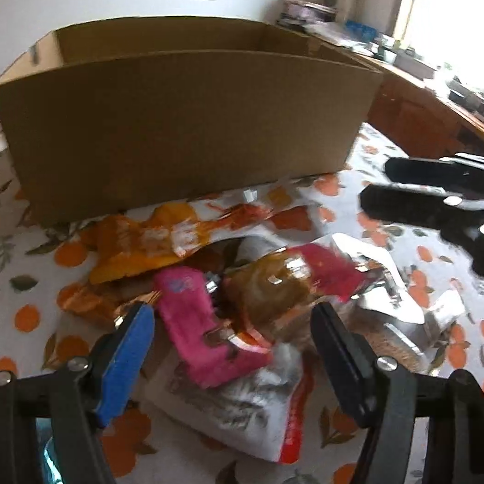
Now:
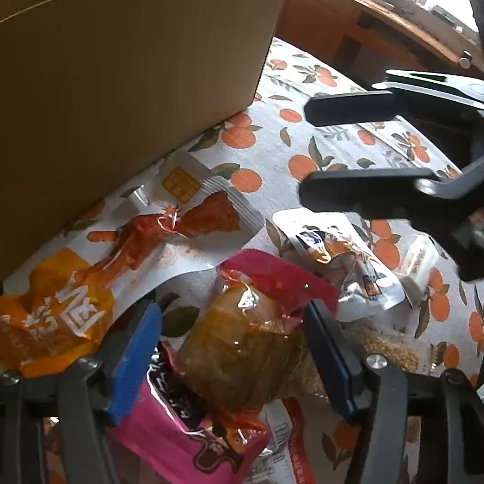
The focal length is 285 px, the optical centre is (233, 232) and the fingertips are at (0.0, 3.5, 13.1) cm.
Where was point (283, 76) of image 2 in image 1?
[373, 158]
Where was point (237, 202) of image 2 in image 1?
[314, 217]
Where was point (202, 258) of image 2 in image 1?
[281, 240]
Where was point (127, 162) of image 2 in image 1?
[244, 173]
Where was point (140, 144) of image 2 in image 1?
[255, 165]
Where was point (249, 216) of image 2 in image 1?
[319, 228]
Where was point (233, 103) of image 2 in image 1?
[327, 163]
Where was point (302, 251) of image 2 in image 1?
[347, 258]
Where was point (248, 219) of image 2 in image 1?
[317, 228]
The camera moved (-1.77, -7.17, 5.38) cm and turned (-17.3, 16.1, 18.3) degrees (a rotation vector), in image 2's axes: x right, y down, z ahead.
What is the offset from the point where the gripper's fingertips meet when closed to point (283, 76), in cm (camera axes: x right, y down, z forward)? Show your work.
In image 1: (373, 158)
Lens distortion: too large to triangulate
Depth by eye ~ 28.3 cm
Right of the camera ~ 5.7 cm
Down from the camera ~ -17.7 cm
Offset = (right, down, depth) - fingertips = (5.7, -17.7, 28.3) - (0.0, 3.5, 13.1) = (5.7, -21.2, 15.2) cm
Would the fingertips close on that exact spot? no
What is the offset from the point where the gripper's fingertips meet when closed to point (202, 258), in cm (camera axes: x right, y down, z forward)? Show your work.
In image 1: (281, 240)
Lens distortion: small
Without the rotation = (281, 240) rotated by (17.3, -16.1, -18.3) degrees = (187, 150)
Parallax in y = 150 - 258 = -108 px
Pixels from centre = 150 - 232 = -82 px
Depth = (focal length * move down - pixels from centre * move ahead) / parallax = (285 * (-7.17) - (-82) * 5.38) / (-108) = (-2043.45 - (-441.16)) / (-108) = -1602.29 / (-108) = 14.8 cm
Right of the camera = (x - centre x) * depth / focal length = (202 - 233) * 14.8 / 285 = -1.6 cm
Down from the camera = (y - centre y) * depth / focal length = (258 - 232) * 14.8 / 285 = 1.4 cm
Offset = (right, down, depth) - fingertips = (-1.6, 1.4, 14.8) - (0.0, 3.5, 13.1) = (-1.6, -2.1, 1.7) cm
Would the fingertips close on that exact spot? no
